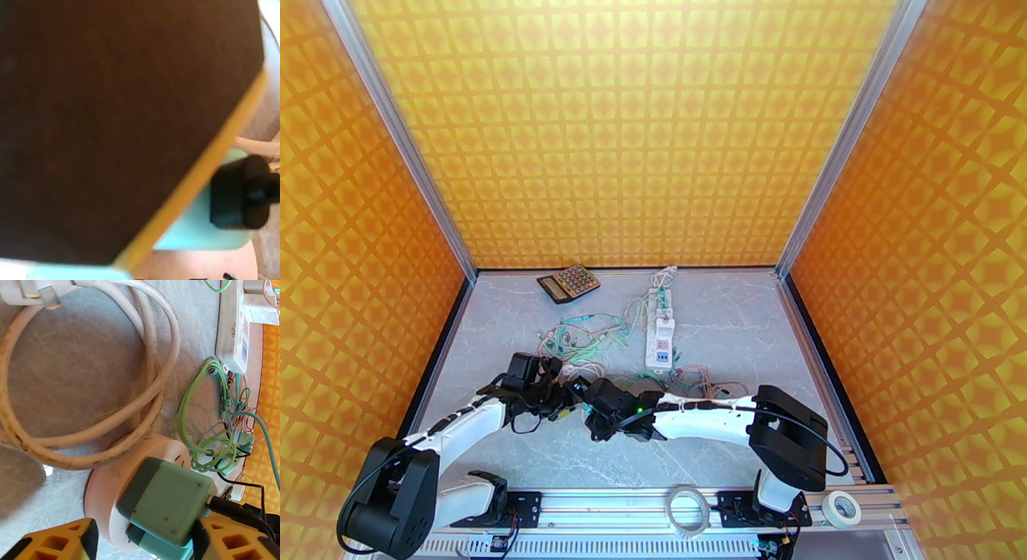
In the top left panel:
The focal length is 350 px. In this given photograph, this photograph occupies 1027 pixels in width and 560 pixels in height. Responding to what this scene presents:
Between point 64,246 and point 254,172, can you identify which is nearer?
point 64,246

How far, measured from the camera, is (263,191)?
0.070 meters

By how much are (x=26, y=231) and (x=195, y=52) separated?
28 mm

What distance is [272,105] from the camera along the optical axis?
17.4 centimetres

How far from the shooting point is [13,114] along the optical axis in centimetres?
3.0

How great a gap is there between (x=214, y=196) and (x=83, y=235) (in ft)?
0.155

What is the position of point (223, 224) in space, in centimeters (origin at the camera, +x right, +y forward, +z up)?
(2.0, 7.7, -1.9)

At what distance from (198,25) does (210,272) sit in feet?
0.353

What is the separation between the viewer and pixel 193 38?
39 millimetres

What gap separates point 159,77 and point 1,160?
19 mm

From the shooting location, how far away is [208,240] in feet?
0.267

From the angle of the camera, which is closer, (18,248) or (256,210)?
(18,248)

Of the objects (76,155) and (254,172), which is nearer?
(76,155)

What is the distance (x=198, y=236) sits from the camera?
80 mm

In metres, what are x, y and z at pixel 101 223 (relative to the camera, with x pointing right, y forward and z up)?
(-0.004, 0.040, -0.010)

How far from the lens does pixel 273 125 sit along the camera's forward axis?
17.2 centimetres

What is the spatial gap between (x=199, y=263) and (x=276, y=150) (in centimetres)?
7.4

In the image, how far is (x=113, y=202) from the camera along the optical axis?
40 mm

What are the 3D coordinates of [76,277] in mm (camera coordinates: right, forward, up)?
(-14, 74, -31)

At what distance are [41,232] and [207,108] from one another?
0.083ft

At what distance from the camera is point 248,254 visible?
0.127m
